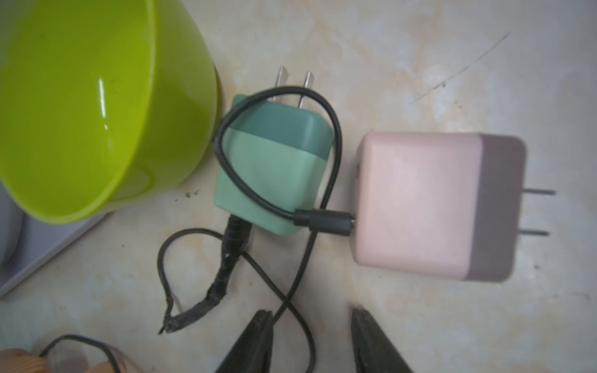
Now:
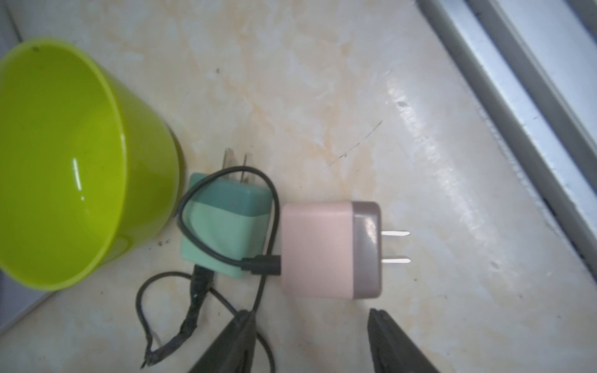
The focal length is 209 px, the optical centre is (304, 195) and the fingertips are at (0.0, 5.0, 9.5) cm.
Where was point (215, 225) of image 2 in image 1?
[262, 162]
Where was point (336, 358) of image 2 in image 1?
[401, 358]
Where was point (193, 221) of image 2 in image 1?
[233, 156]
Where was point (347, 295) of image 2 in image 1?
[456, 272]
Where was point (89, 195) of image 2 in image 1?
[113, 124]
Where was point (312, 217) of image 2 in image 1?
[415, 152]
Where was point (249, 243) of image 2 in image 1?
[305, 190]
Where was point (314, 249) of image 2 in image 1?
[412, 201]
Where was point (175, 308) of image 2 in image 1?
[200, 271]
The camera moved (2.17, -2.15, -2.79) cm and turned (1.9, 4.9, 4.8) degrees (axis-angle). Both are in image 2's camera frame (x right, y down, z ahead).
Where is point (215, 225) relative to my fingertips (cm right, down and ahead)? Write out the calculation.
Same point in image 1: (262, 162)
Lens distortion: small
With the camera's turn undone = (262, 162) rotated by (-1.9, -4.9, -4.8) degrees = (241, 173)
Shift in y = 173 - 225 = -52 px
Pixels from centre = 173 - 195 = -22 px
Depth = (focal length * move down - pixels from centre * move ahead) / shift = (209 * (-2.15) - (-22) * (-2.79)) / (-52) = (-449.35 - 61.38) / (-52) = -510.73 / (-52) = 9.8 cm
Right of the camera = (x - centre x) * depth / focal length = (215 - 304) * 9.8 / 209 = -4.2 cm
Down from the camera = (y - centre y) * depth / focal length = (225 - 195) * 9.8 / 209 = 1.4 cm
From the fingertips = (right, down, depth) - fingertips = (-4.2, 1.4, 9.8) - (0.0, 5.0, 9.5) = (-4.2, -3.6, 0.3) cm
Is that point where the fingertips would close? no
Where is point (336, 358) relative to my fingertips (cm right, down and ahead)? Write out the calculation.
Same point in image 1: (401, 358)
Lens distortion: small
With the camera's turn undone = (401, 358) rotated by (-1.9, -4.9, -4.8) degrees = (395, 355)
Shift in x = 395 - 336 = 59 px
Pixels from centre = 395 - 304 = 91 px
Depth = (focal length * move right - pixels from centre * move ahead) / shift = (209 * 2.17 - 91 * (-2.79)) / 59 = (453.53 - (-253.89)) / 59 = 707.42 / 59 = 12.0 cm
Right of the camera: about 1.8 cm
Down from the camera: about 8.7 cm
From the fingertips = (right, down, depth) - fingertips = (1.8, 8.7, 12.0) - (0.0, 5.0, 9.5) = (1.8, 3.7, 2.5) cm
Is that point where the fingertips would close? no
